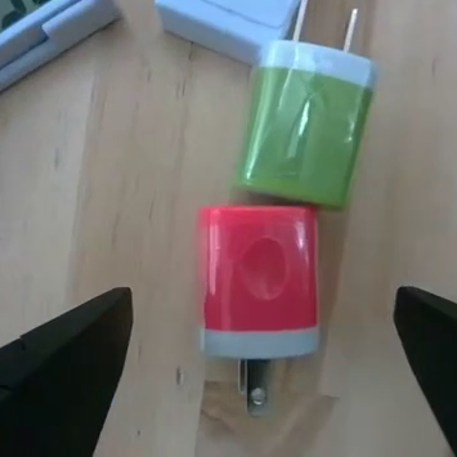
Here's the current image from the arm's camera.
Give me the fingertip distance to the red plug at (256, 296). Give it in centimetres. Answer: 1.7 cm
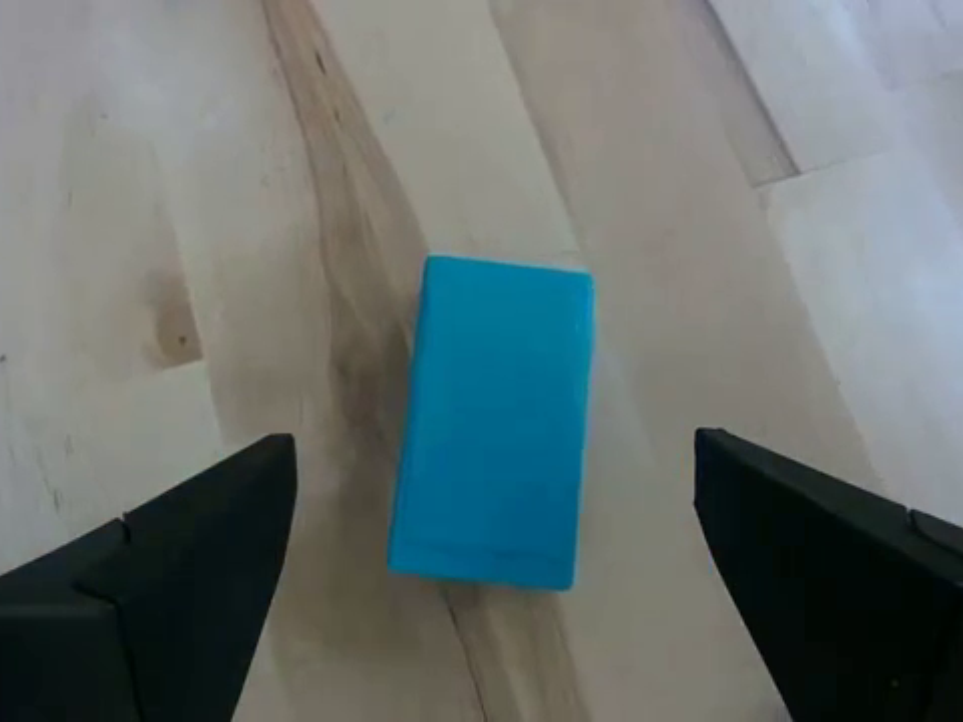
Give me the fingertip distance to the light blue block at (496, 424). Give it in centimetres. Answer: 2.4 cm
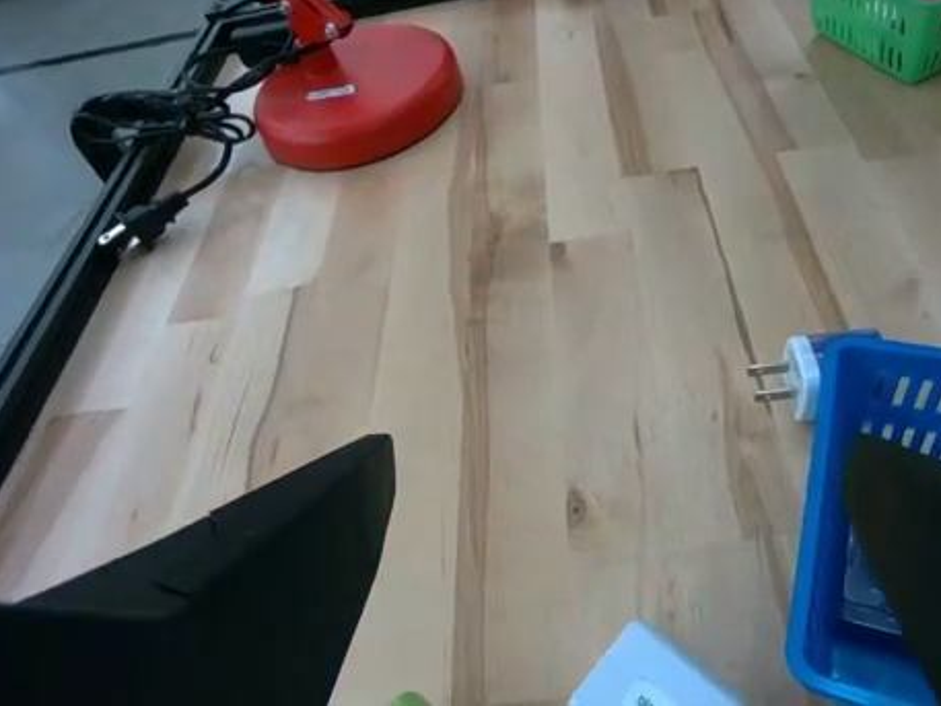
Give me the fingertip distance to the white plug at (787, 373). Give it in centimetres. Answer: 18.1 cm
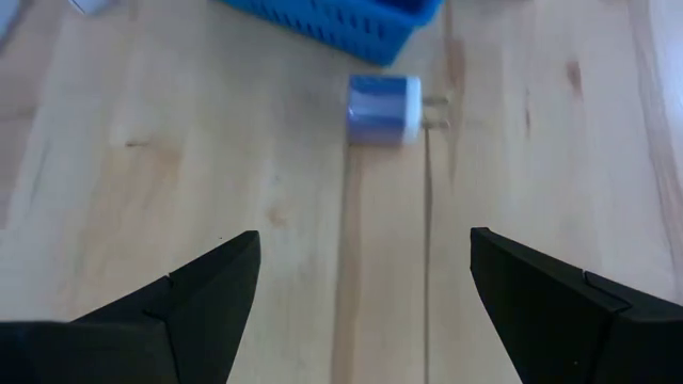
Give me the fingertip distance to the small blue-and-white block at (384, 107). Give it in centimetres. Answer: 7.8 cm
